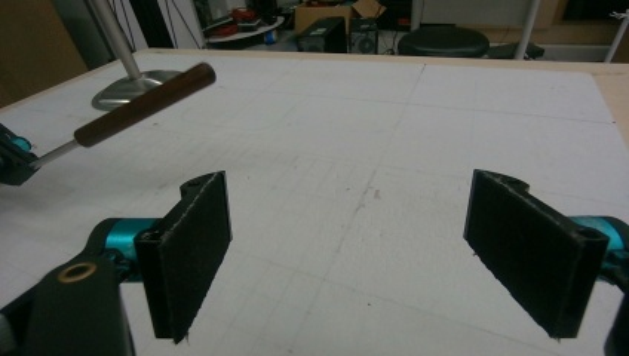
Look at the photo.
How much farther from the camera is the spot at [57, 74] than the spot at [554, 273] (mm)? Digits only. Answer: 1546
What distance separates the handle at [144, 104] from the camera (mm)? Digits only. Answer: 230
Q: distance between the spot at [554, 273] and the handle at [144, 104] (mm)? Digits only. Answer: 248
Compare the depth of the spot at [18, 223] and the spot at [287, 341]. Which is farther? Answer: spot at [18, 223]
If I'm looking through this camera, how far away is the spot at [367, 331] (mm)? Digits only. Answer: 178
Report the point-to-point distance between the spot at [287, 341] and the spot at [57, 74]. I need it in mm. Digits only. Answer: 2020
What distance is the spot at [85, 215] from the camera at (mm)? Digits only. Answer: 283
